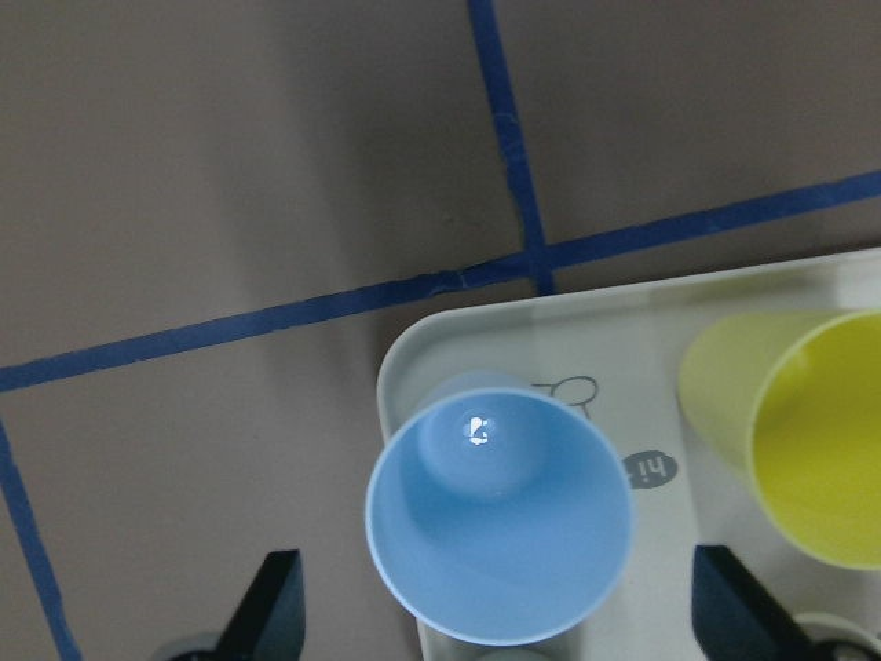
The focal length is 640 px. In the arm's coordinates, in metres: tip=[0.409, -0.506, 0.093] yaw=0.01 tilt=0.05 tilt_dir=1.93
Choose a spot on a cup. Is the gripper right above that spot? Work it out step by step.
Cup: at (793, 426)
Where the gripper would land: (481, 462)
Gap right in the picture ≈ 0.115 m
Gap up in the picture ≈ 0.015 m
Picture right, in the arm's axes = (cos(yaw), sin(yaw)) = (cos(0.01), sin(0.01)) = (1.000, 0.010)
Picture up, in the arm's axes = (-sin(yaw), cos(yaw)) = (-0.010, 1.000)
Move = gap right · picture right + gap up · picture up = 0.115 · (1.000, 0.010) + 0.015 · (-0.010, 1.000) = (0.115, 0.016) m
New position = tip + move = (0.409, -0.506) + (0.115, 0.016) = (0.524, -0.490) m
Distance to move = √(0.115² + 0.016²) = 0.116 m
Lined up (within 0.02 m)? 0.116 ≥ 0.02, so no
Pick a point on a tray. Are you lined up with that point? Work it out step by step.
Tray: at (603, 350)
Where the gripper would land: (481, 462)
Gap right in the picture ≈ 0.049 m
Gap up in the picture ≈ 0.043 m
Picture right, in the arm's axes = (cos(yaw), sin(yaw)) = (cos(0.01), sin(0.01)) = (1.000, 0.010)
Picture up, in the arm's axes = (-sin(yaw), cos(yaw)) = (-0.010, 1.000)
Move = gap right · picture right + gap up · picture up = 0.049 · (1.000, 0.010) + 0.043 · (-0.010, 1.000) = (0.049, 0.043) m
New position = tip + move = (0.409, -0.506) + (0.049, 0.043) = (0.458, -0.463) m
Distance to move = √(0.049² + 0.043²) = 0.065 m
Lined up (within 0.02 m)? 0.065 ≥ 0.02, so no
